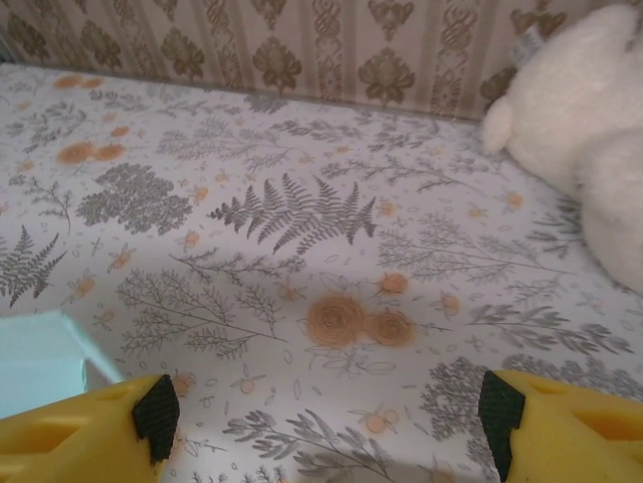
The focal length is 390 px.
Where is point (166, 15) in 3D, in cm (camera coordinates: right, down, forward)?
(-20.2, -28.7, 49.5)

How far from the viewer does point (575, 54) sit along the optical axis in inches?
11.64

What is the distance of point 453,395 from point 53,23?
0.71m

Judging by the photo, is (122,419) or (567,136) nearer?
(122,419)

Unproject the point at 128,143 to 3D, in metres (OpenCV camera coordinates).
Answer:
(-0.228, -0.113, 0.451)

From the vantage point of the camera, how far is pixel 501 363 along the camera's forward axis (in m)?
0.27

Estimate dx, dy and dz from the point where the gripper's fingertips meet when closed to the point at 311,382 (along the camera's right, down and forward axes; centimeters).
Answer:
(-1.0, 6.1, 17.5)

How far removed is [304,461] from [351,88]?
41.2 cm

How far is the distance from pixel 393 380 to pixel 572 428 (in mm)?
212

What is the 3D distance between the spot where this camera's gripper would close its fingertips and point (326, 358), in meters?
0.19

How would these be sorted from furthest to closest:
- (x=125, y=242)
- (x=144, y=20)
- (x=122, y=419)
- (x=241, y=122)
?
1. (x=144, y=20)
2. (x=241, y=122)
3. (x=125, y=242)
4. (x=122, y=419)

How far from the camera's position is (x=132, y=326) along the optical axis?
0.30 m

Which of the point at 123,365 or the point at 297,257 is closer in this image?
the point at 123,365

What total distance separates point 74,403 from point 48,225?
14.84 inches

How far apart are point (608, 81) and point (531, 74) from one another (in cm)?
5.3

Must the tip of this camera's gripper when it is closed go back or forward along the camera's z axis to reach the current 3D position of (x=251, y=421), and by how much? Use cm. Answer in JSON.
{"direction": "forward", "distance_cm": 16.2}

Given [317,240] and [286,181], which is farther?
[286,181]

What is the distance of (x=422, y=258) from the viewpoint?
0.33 m

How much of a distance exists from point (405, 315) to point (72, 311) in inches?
10.47

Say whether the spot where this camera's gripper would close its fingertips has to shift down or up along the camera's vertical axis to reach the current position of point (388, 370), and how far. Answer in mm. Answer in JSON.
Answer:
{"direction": "down", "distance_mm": 54}

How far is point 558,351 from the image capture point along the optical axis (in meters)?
0.27

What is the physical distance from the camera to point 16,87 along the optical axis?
21.73 inches

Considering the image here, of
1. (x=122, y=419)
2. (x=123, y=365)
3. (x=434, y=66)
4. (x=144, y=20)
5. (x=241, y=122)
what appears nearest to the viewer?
(x=122, y=419)

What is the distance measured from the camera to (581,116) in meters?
0.29

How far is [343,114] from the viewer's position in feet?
1.51

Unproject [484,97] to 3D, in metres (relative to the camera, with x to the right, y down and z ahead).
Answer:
(0.181, -0.163, 0.441)

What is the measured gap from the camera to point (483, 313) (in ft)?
0.96
